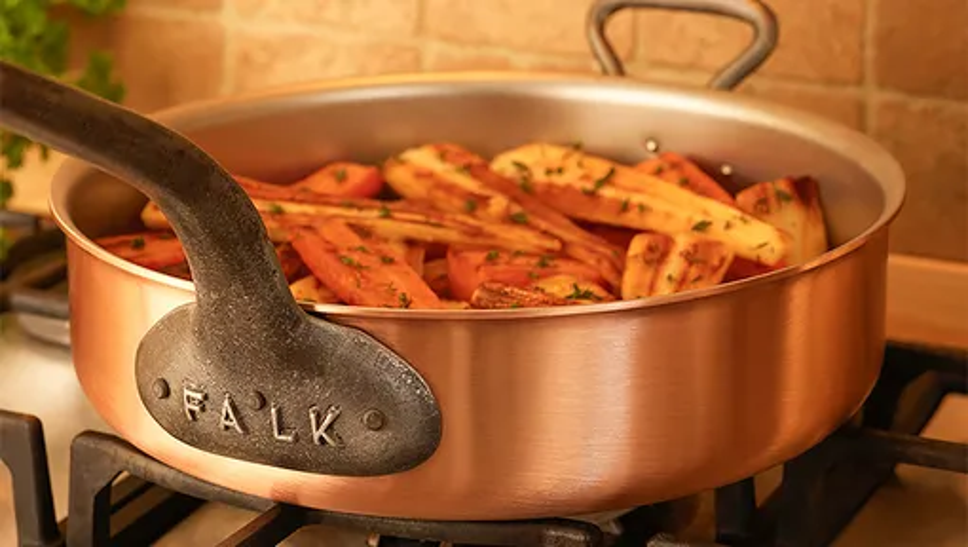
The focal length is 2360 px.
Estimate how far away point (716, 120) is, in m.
0.889
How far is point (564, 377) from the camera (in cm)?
69.3
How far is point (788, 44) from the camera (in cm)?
94.6
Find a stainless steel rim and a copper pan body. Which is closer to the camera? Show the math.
Stainless steel rim: at (536, 88), depth ≈ 91.8 cm
Copper pan body: at (536, 365), depth ≈ 69.0 cm
Compare the depths: 69.0 < 91.8
Closer: copper pan body
